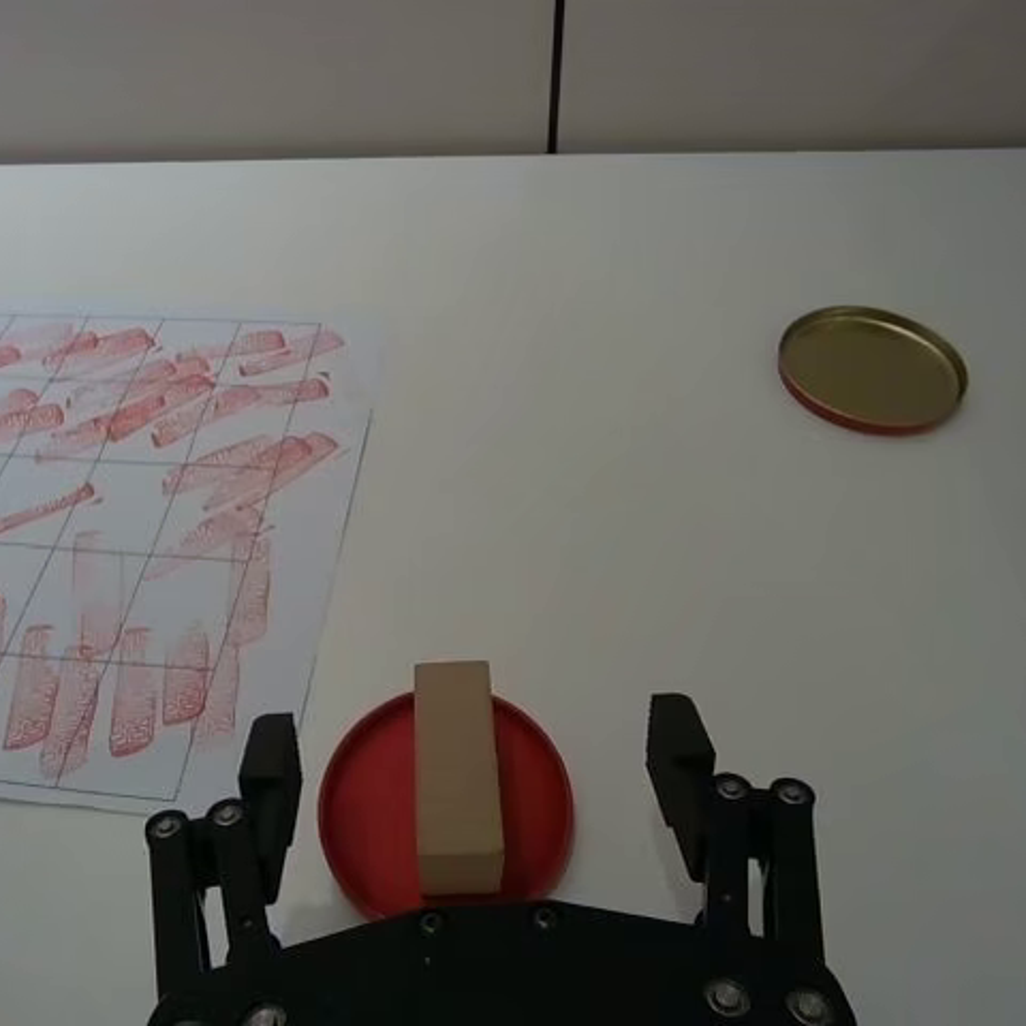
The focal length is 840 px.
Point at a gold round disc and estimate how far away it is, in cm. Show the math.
Location: (875, 370)
Edge pixels: (783, 338), (961, 405)
Span in the image = sqrt((961 - 783)^2 + (405 - 338)^2) = 190 px
True span ≈ 7.1 cm
Depth = focal length * true span / span in the image = 840 * 7.1 / 190 = 31.4 cm
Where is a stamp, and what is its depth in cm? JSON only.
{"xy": [454, 776], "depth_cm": 19.6}
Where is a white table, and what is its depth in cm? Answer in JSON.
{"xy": [625, 492], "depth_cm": 29.8}
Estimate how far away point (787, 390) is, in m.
0.327
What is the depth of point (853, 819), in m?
0.225
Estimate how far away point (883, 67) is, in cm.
39.8
